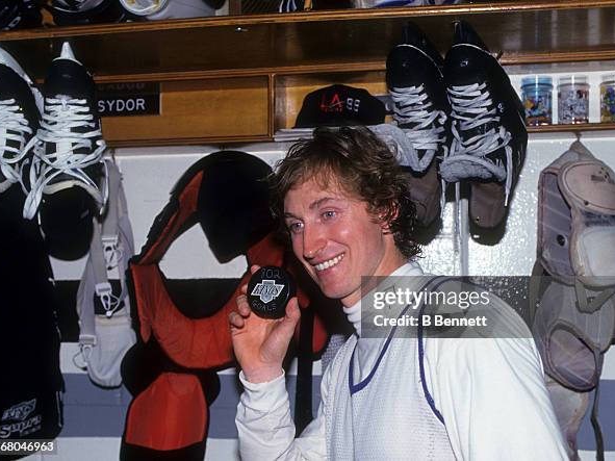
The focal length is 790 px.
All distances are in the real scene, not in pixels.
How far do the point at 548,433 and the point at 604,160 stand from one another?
1.06 m

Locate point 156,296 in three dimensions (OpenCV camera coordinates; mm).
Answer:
(-376, 163, 1978)

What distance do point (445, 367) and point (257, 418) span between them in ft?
1.35

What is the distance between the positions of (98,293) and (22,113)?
1.69 ft

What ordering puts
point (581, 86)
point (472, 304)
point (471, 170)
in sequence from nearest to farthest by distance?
point (472, 304) → point (471, 170) → point (581, 86)

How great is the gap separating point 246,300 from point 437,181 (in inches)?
20.2

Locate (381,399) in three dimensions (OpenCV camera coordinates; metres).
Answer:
(0.12, 0.28, 1.30)

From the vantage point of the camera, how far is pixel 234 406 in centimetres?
206

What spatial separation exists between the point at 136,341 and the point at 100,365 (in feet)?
0.41

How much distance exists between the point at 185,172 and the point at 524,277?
0.89 m

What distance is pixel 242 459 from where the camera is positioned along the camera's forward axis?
1.46 metres

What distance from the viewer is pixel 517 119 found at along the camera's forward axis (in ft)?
5.16

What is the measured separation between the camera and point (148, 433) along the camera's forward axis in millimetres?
1983

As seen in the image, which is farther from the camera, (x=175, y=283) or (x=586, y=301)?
(x=175, y=283)

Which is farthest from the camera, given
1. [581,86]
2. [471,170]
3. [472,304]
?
[581,86]

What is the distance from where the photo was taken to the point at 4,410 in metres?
1.87

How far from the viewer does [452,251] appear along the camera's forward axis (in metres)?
1.98

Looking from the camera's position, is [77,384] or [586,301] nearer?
[586,301]

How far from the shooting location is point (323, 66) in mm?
1918

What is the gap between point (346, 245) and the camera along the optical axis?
4.61ft

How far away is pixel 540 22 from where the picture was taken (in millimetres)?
1644

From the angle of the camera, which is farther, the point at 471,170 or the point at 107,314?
the point at 107,314

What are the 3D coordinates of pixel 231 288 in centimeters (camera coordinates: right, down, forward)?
(-20, 15, 206)
